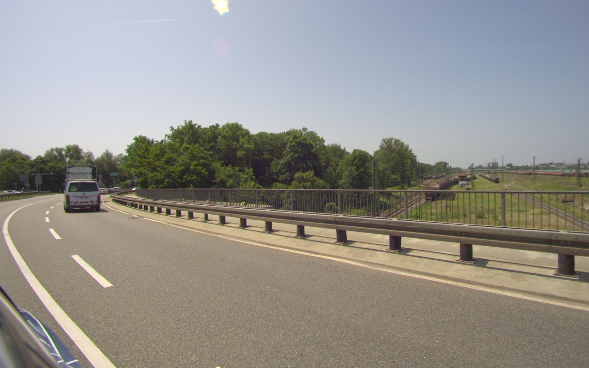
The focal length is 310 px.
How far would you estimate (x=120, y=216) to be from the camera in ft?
55.3

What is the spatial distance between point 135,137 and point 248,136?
88.7 feet

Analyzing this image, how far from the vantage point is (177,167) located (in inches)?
2122

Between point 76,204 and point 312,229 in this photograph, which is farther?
point 76,204

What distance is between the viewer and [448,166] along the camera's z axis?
6370 cm

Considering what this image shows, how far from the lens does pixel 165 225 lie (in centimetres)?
1229

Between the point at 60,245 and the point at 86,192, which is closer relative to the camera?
the point at 60,245

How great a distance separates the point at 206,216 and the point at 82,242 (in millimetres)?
4327

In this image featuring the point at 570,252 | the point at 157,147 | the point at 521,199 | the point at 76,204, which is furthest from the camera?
the point at 157,147

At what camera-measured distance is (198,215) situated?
14.1 m

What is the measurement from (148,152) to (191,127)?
1577 cm

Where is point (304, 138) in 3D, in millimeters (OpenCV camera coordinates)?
(3675, -11196, 79959)

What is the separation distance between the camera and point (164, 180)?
51.0 m

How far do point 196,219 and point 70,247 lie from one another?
5.39 meters

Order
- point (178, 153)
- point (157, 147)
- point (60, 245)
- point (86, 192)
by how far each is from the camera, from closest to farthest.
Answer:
1. point (60, 245)
2. point (86, 192)
3. point (178, 153)
4. point (157, 147)

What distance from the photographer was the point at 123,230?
1077 cm

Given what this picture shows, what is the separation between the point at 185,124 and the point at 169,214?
65471mm

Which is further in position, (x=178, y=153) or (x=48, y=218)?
(x=178, y=153)

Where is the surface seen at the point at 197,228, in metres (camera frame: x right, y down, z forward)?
(-3.21, 1.54, 10.63)

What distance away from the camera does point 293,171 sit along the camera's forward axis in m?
77.6

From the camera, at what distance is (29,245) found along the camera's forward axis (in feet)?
26.4

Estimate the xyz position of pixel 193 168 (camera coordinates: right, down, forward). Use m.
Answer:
(-17.06, -2.50, 54.36)

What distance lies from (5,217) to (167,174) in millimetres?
34939
